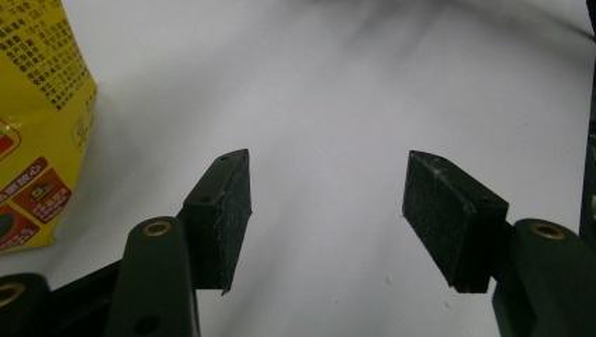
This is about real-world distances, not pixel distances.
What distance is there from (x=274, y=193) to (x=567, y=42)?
334 millimetres

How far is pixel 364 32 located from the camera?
0.247 m

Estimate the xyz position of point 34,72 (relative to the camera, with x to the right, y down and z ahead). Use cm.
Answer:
(-8.8, -3.2, 10.1)

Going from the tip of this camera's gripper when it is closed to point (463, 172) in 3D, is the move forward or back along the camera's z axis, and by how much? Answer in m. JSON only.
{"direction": "back", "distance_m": 0.024}

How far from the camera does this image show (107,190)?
6.11 inches

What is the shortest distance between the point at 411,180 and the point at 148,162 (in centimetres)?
13.5

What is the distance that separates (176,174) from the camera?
0.166m

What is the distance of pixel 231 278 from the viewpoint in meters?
0.083

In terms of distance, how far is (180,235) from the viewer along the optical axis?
0.068m

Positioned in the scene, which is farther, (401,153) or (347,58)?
(347,58)

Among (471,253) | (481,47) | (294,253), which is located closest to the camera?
(471,253)

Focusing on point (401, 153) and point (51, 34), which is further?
point (401, 153)

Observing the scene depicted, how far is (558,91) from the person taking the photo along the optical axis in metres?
0.266

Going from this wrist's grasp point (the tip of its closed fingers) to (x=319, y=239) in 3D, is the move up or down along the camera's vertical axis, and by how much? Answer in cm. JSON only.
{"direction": "down", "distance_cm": 3.7}

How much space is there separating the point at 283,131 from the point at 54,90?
11.5 cm

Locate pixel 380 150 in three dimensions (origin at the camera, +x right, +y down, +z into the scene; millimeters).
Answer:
(54, -12, 201)

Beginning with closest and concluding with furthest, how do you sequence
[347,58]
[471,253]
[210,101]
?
[471,253] < [210,101] < [347,58]

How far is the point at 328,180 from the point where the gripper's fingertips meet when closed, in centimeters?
7.3

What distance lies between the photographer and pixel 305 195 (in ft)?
0.580

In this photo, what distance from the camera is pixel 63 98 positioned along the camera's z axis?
11.3 cm

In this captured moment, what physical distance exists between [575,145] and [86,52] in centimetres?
36.1

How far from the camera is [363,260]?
168 mm

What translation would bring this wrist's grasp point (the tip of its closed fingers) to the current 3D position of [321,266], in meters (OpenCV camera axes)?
(0.002, 0.050, 0.050)

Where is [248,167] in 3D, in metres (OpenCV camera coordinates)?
(-0.018, 0.000, 0.113)

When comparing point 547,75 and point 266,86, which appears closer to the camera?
point 266,86

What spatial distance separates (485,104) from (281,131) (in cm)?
16.9

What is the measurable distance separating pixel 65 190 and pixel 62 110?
0.136ft
